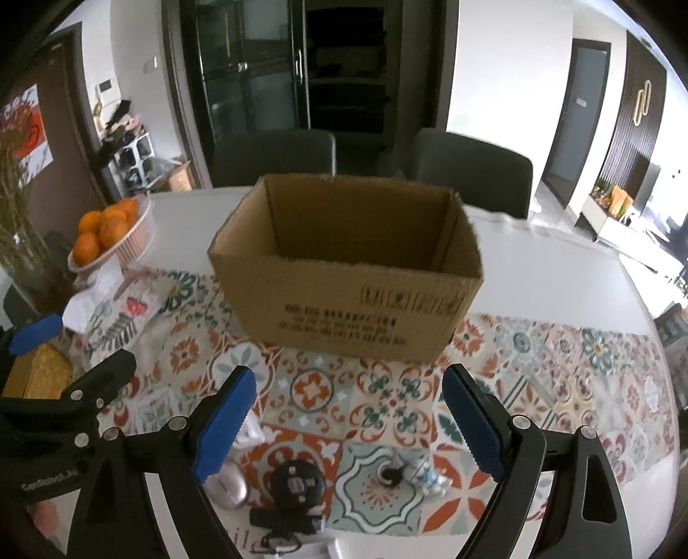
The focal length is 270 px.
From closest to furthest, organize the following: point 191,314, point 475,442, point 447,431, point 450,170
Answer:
point 475,442 → point 447,431 → point 191,314 → point 450,170

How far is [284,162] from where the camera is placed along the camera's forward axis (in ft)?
1.950

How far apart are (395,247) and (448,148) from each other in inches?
18.85

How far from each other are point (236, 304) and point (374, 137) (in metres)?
3.183

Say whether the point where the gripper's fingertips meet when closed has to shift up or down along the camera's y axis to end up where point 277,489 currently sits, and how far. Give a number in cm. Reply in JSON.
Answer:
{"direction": "down", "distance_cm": 14.6}

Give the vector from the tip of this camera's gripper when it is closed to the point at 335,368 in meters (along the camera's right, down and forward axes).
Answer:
(-0.016, 0.049, 0.177)

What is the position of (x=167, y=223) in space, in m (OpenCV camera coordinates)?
(-0.438, -0.175, 0.518)

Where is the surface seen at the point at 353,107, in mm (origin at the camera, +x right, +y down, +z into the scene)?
(62, -2221, 2547)

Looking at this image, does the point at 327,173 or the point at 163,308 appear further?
the point at 327,173

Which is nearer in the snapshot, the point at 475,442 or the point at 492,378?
the point at 475,442

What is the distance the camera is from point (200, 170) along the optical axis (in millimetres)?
1477

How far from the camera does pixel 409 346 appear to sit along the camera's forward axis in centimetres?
27.1

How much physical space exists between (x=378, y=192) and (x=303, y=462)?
303 mm

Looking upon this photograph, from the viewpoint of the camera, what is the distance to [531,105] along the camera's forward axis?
80.9 cm

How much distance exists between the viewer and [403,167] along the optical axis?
148.2 centimetres

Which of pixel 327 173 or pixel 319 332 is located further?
pixel 327 173

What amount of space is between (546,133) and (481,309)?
1.322 m

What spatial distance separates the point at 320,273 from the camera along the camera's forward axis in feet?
0.675

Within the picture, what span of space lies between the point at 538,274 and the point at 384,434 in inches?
15.73

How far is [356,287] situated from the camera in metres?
0.210

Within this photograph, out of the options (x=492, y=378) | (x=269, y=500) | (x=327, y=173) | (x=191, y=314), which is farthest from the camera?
(x=327, y=173)

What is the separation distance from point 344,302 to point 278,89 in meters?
1.498

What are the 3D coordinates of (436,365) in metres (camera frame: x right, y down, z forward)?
(0.109, 0.085, 0.305)

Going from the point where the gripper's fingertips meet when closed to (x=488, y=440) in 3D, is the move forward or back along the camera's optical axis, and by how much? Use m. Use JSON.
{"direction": "back", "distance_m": 0.063}

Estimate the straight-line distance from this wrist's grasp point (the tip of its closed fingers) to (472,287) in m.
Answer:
0.121

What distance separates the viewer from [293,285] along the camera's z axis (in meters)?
0.222

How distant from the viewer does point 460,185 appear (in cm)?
65.2
